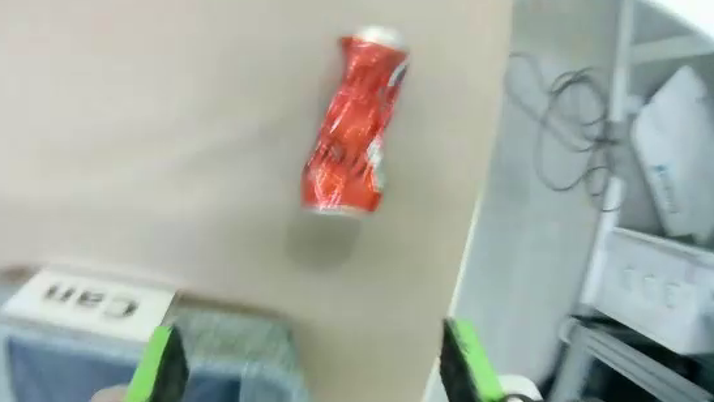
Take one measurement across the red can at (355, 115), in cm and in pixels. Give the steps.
Physical size ~ 12.5 cm
Opposite edges: (336, 213), (373, 27)
Size in pixels = sqrt((373 - 336)**2 + (213 - 27)**2) = 190 px
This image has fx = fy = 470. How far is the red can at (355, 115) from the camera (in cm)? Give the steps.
Distance from the camera = focal length * physical size / size in pixels = 470 * 12.5 / 190 = 30.9 cm
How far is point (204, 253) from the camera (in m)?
0.34
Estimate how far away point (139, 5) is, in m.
0.32
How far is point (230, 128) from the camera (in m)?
0.33
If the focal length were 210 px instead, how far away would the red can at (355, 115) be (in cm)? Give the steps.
Distance from the camera = focal length * physical size / size in pixels = 210 * 12.5 / 190 = 13.8 cm
